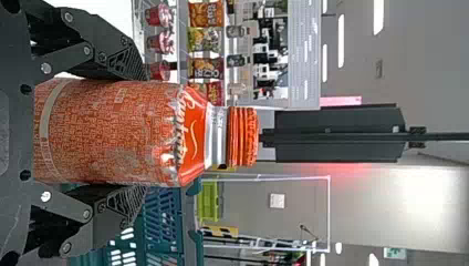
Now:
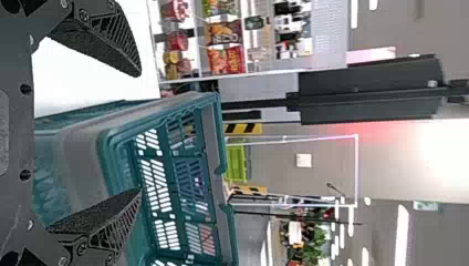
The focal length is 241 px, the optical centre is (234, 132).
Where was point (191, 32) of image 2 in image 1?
[174, 65]
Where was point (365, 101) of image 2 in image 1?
[337, 141]
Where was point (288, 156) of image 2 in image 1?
[261, 196]
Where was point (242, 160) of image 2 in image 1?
[215, 197]
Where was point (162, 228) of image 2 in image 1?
[118, 260]
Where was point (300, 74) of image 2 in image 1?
[276, 112]
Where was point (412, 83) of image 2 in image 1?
[378, 127]
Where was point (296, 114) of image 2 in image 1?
[272, 150]
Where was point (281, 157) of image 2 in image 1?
[254, 197]
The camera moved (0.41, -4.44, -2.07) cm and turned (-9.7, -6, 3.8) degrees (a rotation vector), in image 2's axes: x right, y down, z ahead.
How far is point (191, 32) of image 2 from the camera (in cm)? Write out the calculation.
Match in image 1: (174, 65)
Lens distortion: small
With the camera's turn undone = (174, 65) rotated by (9.7, 6, -3.8) degrees = (192, 24)
Disparity in y = 24 - 32 = -8 px, too small to triangulate
Depth ≈ 164.6 cm
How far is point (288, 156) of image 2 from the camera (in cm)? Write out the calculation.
Match in image 1: (261, 196)
Lens distortion: small
With the camera's turn undone = (261, 196) rotated by (9.7, 6, -3.8) degrees = (289, 152)
Disparity in y = 152 - 156 = -4 px, too small to triangulate
Depth ≈ 225.1 cm
